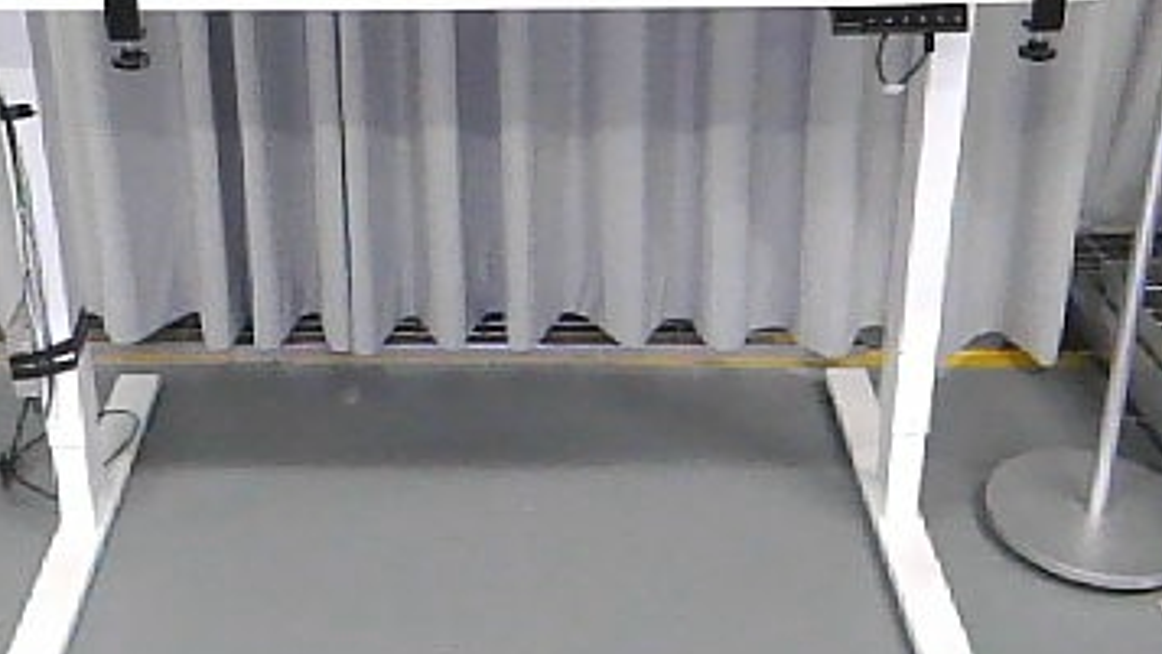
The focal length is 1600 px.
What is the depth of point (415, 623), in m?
1.958
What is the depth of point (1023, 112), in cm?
232.8
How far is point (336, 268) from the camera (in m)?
2.410
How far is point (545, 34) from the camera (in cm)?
228.9
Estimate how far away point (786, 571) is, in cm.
205.8
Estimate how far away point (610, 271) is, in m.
2.428
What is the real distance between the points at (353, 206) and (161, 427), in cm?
42.5
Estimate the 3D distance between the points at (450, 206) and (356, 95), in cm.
21.2
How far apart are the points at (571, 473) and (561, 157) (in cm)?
47.9
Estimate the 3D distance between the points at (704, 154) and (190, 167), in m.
0.757
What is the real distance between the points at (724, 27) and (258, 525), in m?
0.924
